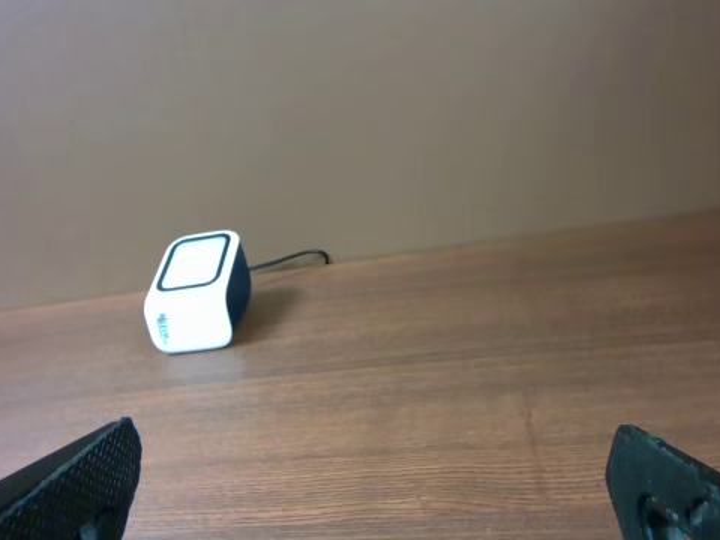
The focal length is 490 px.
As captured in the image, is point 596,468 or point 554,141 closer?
point 596,468

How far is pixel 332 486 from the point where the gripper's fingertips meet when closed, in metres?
0.25

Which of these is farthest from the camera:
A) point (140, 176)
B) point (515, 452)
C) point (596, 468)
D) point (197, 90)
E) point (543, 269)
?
point (140, 176)

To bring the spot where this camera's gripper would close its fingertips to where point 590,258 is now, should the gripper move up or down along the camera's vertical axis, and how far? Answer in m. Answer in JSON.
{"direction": "up", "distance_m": 0.047}

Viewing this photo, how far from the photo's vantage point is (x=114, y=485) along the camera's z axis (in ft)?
0.29

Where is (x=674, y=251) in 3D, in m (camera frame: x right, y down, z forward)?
(0.336, -0.020, 0.506)

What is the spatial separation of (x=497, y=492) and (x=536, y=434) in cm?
5.5

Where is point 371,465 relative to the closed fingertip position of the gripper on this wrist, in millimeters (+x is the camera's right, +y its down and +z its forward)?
(5, 98, 235)

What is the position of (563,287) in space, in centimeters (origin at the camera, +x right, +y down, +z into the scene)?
(20.5, 1.7, 48.4)

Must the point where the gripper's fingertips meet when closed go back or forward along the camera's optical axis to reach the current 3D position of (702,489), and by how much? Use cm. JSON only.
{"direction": "back", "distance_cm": 2.8}

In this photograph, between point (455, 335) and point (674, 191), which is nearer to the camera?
point (455, 335)

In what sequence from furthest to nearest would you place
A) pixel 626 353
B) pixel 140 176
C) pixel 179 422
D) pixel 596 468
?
pixel 140 176, pixel 179 422, pixel 626 353, pixel 596 468

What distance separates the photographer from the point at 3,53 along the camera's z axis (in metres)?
0.57

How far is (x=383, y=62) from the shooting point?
539 millimetres

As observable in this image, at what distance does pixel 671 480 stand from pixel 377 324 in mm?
419

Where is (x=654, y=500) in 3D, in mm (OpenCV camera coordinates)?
(48, 38, 78)

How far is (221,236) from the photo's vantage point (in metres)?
0.56

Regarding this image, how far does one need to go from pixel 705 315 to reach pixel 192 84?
0.57 metres

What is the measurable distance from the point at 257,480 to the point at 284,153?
38.6 centimetres

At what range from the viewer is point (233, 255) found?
1.742 feet

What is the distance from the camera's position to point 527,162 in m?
0.57

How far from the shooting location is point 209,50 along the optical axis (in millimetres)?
549

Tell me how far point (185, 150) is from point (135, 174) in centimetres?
7.7

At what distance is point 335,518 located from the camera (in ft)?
0.98

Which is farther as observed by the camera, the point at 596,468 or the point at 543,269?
the point at 543,269

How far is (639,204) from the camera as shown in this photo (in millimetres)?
585

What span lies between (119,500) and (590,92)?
0.59 meters
